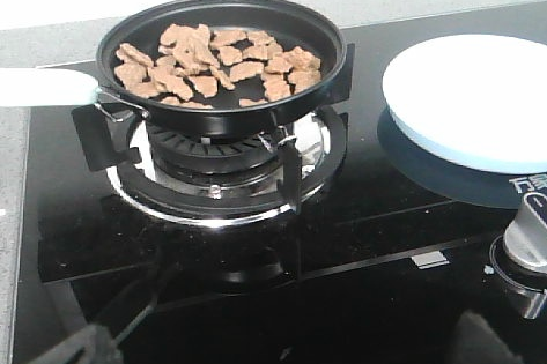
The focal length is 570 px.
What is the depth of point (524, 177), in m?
0.417
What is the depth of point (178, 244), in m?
0.375
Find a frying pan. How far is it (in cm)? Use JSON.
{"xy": [294, 24], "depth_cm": 42.7}
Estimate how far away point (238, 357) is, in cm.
31.4
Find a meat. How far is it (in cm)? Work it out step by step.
Position in the image: (248, 68)
Opposite edges: (229, 75), (263, 64)
Apparent size = √((263 - 229)² + (75 - 64)²) = 36 px
Real size ≈ 2.6 cm
Depth = focal length · real size / apparent size = 570 · 2.6 / 36 = 41.2 cm
